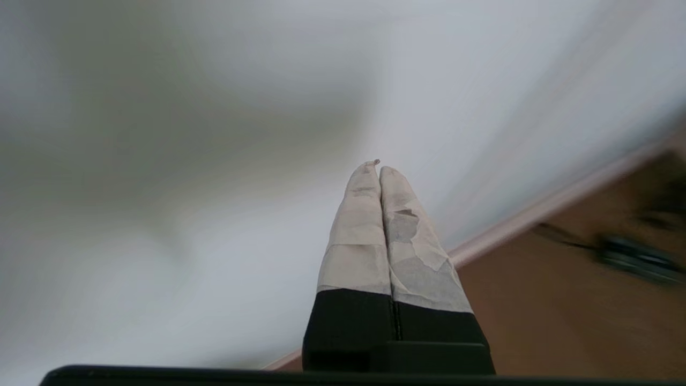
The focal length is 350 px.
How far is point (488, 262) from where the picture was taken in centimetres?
116.3

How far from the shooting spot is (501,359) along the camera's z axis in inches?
38.06

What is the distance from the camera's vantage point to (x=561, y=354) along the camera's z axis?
3.315ft
